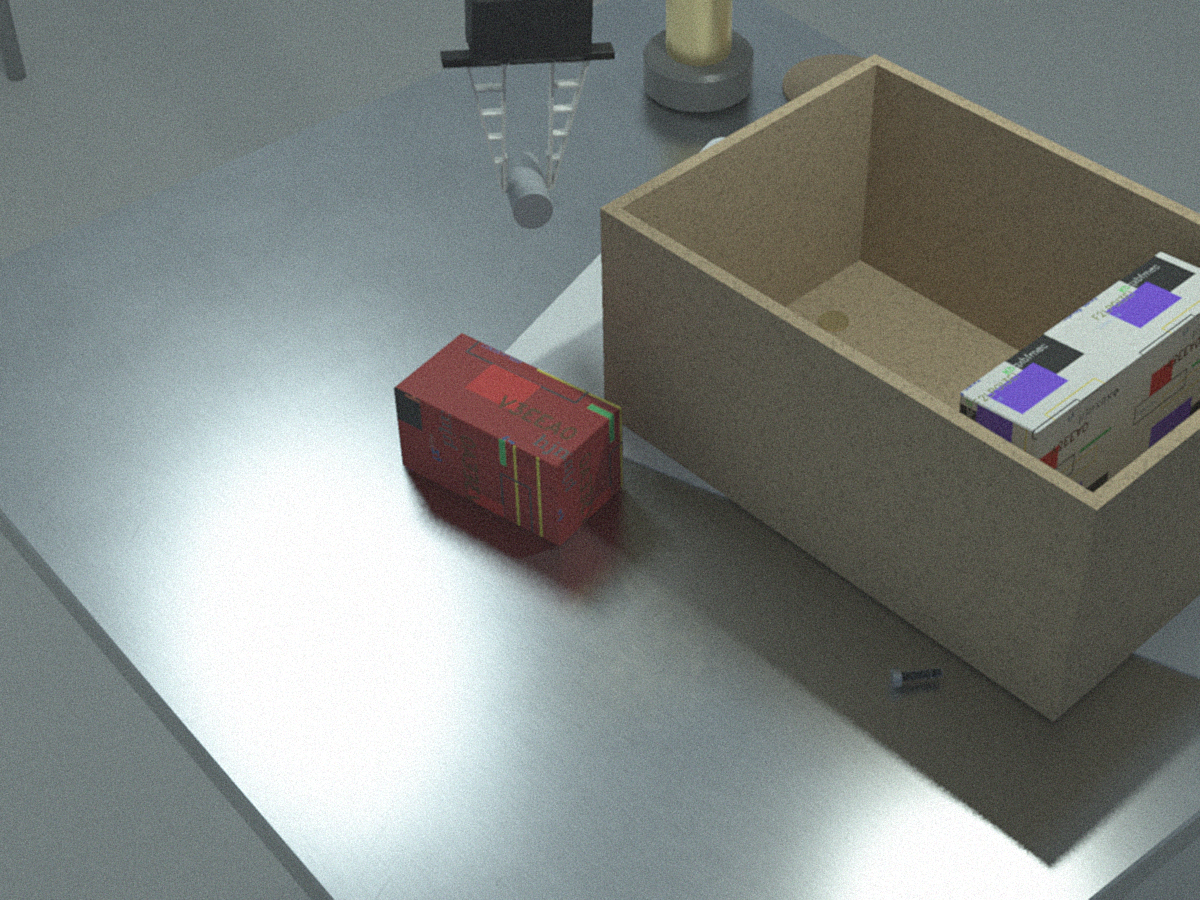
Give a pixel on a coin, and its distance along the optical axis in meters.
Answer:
(833, 321), 1.434 meters

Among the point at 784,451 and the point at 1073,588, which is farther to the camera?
the point at 784,451

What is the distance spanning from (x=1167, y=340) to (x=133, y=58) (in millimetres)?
2177

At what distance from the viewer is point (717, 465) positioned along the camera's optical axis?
1299 mm

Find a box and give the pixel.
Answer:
(510,437)

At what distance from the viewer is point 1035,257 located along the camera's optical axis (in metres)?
1.35

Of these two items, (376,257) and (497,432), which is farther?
(376,257)

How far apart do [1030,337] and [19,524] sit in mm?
693

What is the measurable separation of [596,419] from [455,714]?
8.33 inches

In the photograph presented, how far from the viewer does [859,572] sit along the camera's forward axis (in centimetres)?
123.7

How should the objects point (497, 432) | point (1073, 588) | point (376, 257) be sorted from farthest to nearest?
point (376, 257)
point (497, 432)
point (1073, 588)

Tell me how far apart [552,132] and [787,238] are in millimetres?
186

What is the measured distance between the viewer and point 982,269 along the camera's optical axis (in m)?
1.40

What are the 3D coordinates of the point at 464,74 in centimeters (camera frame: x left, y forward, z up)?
(11.5, 170.1, 31.8)

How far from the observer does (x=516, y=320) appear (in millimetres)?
1452

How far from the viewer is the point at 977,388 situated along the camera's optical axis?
1143 millimetres

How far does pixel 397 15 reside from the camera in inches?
121.90

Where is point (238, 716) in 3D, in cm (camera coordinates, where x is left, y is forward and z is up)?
(21.2, 118.0, -15.6)

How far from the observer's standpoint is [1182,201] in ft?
8.85
